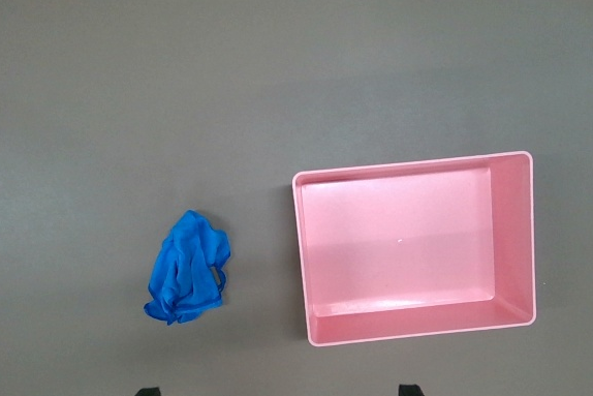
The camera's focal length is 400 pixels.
To reach the pink bin at (418, 248) from the image centre, should the gripper move towards or away from the image's left edge?
Options: towards | away from
=> away from
To put the blue cloth at (184, 287) at the image centre by turning the camera, should the camera turn left or right?
Options: left | right
=> left
